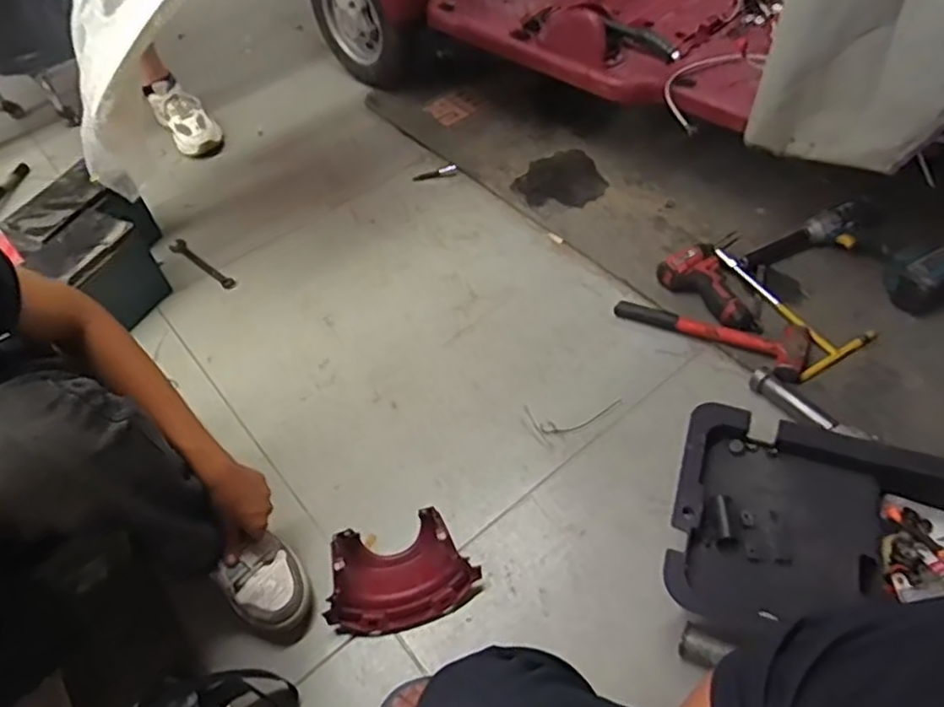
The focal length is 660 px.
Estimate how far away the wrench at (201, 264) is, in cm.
140.5
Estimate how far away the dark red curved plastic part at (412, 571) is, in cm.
92.0
